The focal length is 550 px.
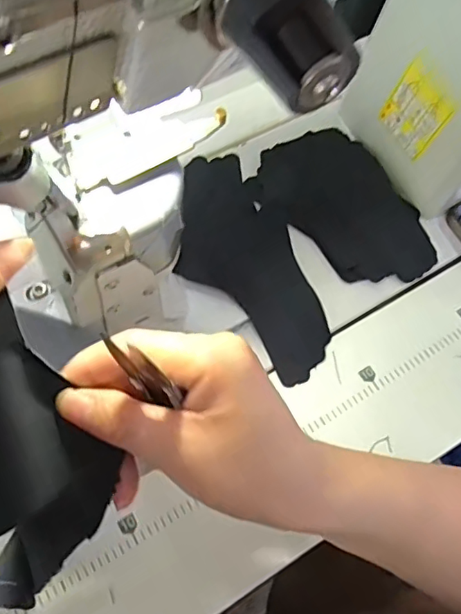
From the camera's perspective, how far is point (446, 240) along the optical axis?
0.453m

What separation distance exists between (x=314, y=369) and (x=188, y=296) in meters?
0.108

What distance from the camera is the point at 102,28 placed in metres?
0.129

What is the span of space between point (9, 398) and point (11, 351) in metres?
0.019

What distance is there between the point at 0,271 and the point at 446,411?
333 mm

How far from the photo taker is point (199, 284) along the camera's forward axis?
40.9 centimetres

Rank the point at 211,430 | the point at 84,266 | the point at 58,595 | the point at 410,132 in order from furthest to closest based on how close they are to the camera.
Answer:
the point at 410,132 > the point at 58,595 > the point at 84,266 > the point at 211,430

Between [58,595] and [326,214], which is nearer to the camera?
[58,595]

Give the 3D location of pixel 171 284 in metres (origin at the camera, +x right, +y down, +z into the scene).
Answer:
(-0.044, -0.016, 0.407)

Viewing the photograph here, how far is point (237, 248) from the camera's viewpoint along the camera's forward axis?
0.427 m

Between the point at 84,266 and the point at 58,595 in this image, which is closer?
the point at 84,266

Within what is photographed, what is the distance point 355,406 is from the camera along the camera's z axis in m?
0.401

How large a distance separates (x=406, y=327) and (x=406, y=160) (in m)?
0.133

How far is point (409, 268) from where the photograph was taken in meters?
0.438

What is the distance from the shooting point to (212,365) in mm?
227

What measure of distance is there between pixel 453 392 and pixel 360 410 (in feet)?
0.260

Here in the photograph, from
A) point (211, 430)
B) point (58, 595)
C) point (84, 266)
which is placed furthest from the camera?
point (58, 595)

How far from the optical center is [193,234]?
424mm

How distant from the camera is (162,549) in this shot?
1.163 feet

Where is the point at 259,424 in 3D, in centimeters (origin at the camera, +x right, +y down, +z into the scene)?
(1.2, 4.8, 22.6)

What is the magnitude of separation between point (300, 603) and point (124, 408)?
39.9cm

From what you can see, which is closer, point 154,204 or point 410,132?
point 154,204

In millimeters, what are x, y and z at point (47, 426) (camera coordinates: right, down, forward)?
(-77, 50, 233)
